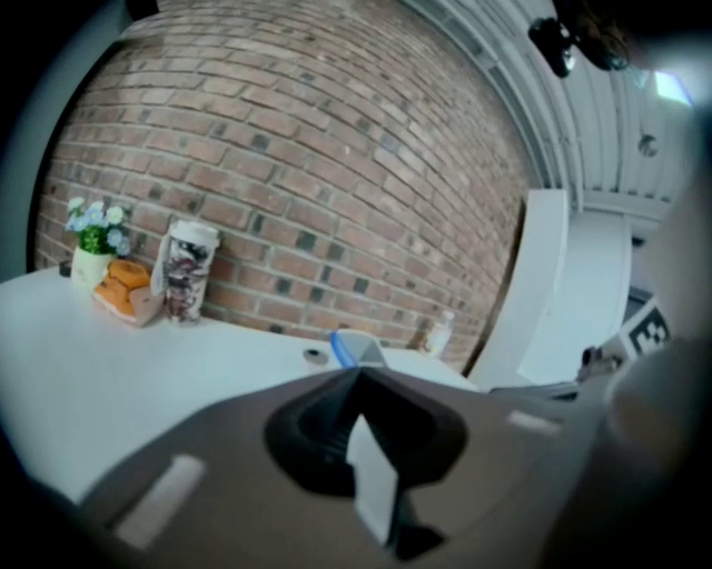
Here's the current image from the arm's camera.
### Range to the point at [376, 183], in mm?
399mm.

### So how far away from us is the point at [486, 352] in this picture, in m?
0.820m.

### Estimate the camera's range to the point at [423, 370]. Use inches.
17.5in.

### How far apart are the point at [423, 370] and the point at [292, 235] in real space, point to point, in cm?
50.9cm.

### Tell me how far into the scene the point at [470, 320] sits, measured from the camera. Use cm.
78.0cm.

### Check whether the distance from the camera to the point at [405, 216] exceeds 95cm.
No.

